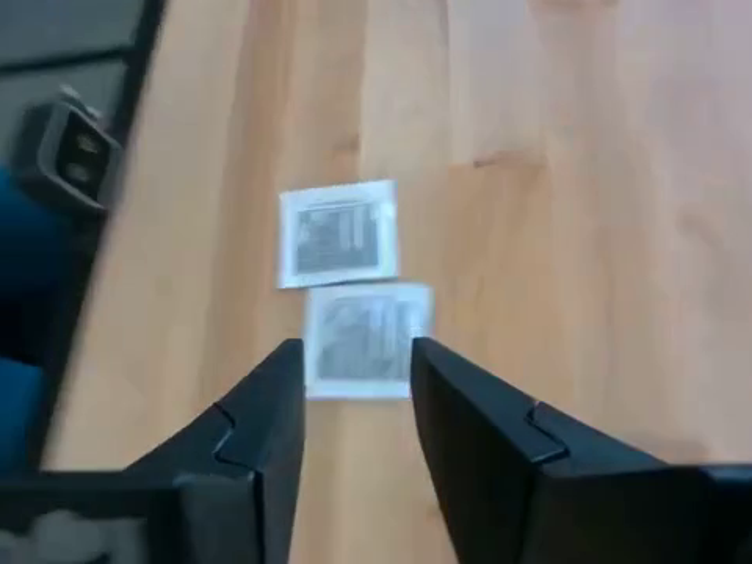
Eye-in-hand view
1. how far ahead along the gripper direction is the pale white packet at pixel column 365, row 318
11.2cm
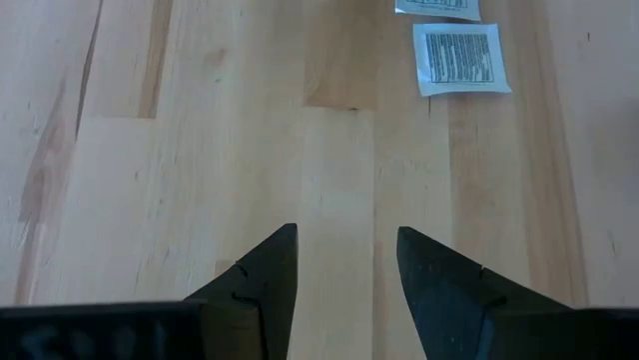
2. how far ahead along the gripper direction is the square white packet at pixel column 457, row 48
12.7cm
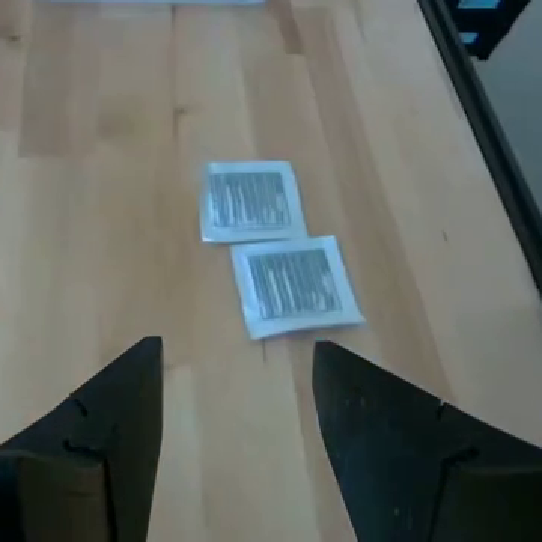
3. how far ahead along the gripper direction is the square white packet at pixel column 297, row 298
12.6cm
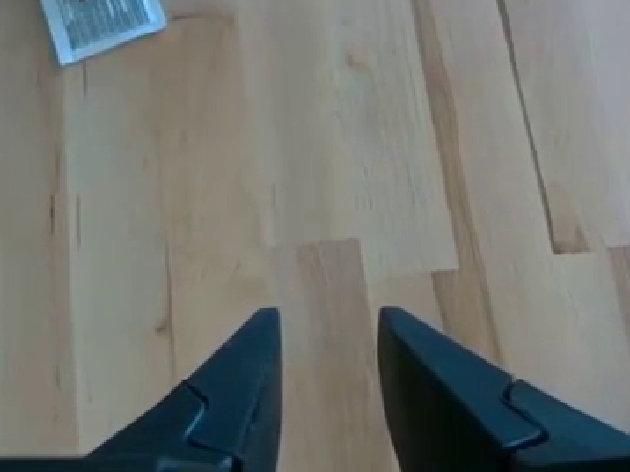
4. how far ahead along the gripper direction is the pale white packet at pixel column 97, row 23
21.3cm
